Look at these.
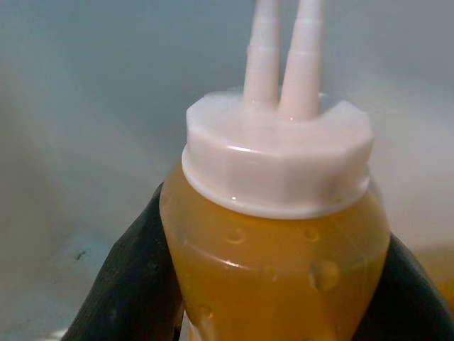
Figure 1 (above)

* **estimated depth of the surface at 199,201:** 6.6 cm
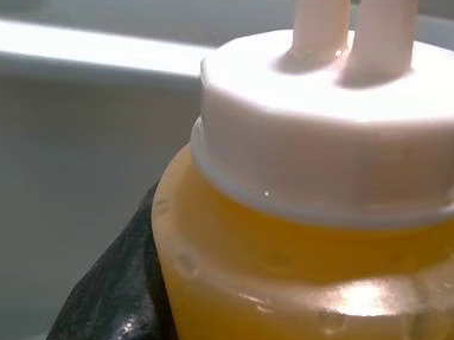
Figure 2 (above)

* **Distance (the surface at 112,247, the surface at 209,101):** 2.5 cm
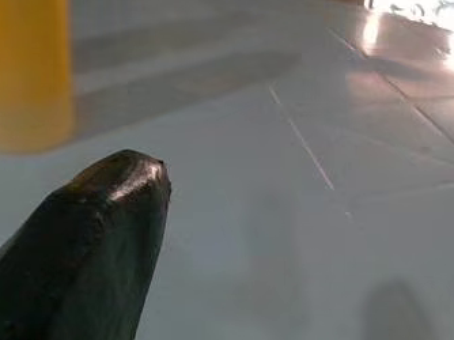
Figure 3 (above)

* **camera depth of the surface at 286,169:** 29.1 cm
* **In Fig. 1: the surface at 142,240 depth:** 6.1 cm
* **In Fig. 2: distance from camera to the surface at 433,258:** 5.6 cm
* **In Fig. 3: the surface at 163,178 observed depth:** 10.3 cm
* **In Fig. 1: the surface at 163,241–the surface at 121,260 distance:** 0.9 cm
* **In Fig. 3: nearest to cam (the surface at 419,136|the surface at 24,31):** the surface at 24,31
